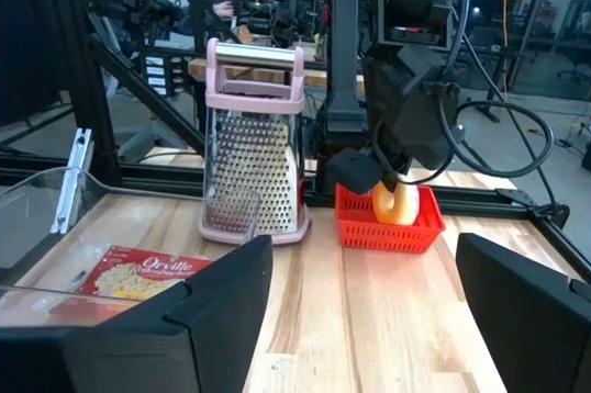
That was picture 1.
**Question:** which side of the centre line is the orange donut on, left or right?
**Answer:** right

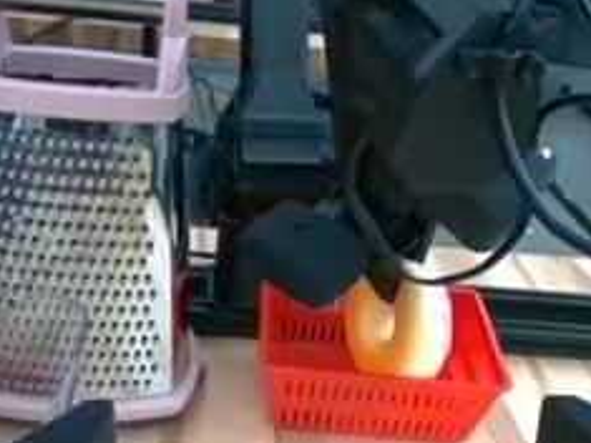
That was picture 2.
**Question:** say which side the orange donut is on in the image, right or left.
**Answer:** right

